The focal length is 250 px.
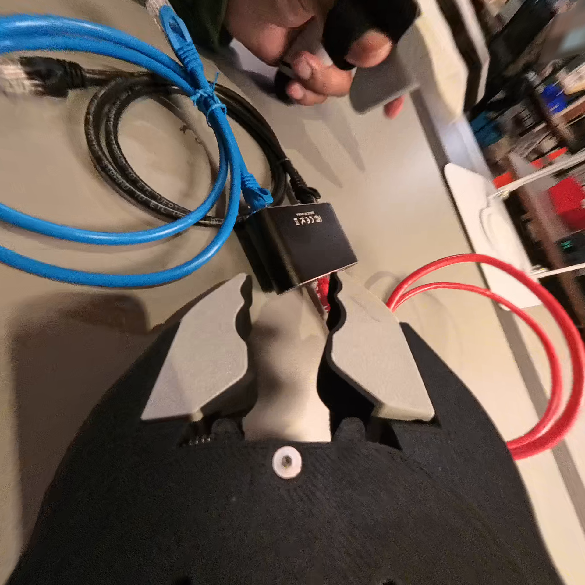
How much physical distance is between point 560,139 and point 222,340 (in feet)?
16.950

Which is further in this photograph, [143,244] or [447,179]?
[447,179]

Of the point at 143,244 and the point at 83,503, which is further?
the point at 143,244

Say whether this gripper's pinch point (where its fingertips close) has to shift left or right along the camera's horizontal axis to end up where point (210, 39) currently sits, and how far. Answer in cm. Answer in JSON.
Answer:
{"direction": "left", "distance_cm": 6.2}

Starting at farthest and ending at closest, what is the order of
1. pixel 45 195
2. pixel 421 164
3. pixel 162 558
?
pixel 421 164 → pixel 45 195 → pixel 162 558

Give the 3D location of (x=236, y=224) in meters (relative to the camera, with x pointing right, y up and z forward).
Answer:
(-0.037, 0.045, 0.162)

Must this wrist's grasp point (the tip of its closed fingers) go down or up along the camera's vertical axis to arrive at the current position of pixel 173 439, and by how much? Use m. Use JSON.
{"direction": "down", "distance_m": 0.043}

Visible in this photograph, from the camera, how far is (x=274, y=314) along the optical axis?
0.159 metres

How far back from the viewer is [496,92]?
2.934 metres

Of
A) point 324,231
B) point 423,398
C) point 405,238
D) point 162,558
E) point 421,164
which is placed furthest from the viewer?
point 421,164

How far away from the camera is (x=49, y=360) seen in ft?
0.336

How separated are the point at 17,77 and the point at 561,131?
4643 millimetres

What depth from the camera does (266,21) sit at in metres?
0.175

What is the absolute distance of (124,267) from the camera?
126 mm

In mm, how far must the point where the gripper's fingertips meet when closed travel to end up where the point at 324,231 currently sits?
48

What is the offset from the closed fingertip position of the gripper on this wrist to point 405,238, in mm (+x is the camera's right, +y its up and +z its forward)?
(120, 48, 115)

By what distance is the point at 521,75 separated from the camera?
8.907 feet

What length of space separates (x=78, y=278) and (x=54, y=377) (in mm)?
42

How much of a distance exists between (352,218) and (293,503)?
21.8cm

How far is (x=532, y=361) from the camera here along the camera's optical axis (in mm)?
312

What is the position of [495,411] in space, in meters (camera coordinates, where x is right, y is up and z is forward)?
(0.200, -0.118, 0.243)

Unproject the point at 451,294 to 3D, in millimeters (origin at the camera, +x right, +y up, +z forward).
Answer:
(173, -2, 268)

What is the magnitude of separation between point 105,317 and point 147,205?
6.2cm

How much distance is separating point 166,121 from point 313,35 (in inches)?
5.04

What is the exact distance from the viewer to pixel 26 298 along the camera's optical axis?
0.105m

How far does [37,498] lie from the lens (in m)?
0.090

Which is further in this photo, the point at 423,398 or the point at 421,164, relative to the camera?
the point at 421,164
